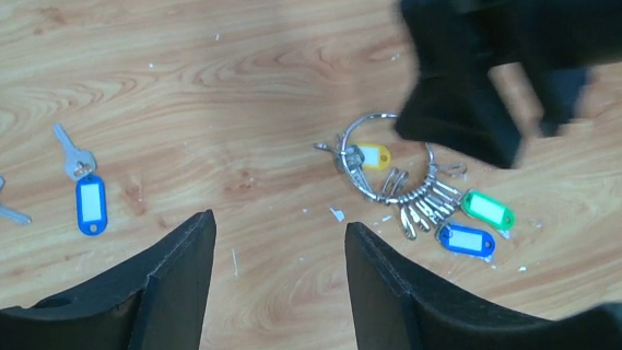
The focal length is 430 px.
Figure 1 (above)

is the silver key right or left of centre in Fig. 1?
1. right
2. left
2. left
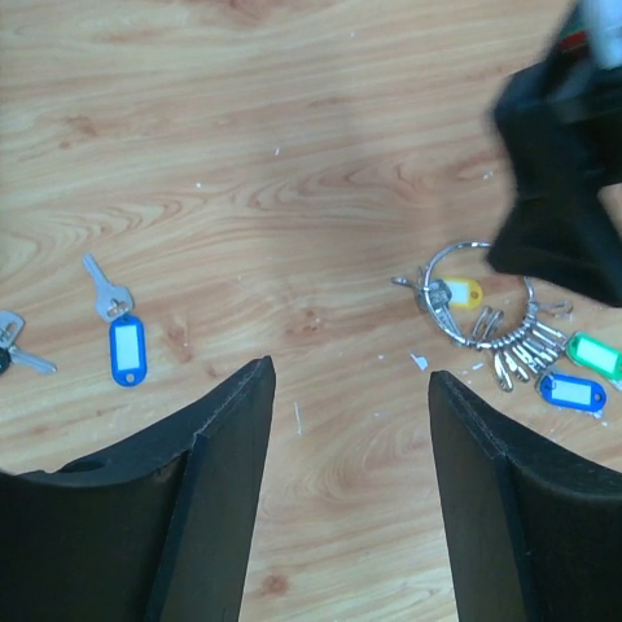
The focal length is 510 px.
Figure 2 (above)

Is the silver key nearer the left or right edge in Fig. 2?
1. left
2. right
1. left
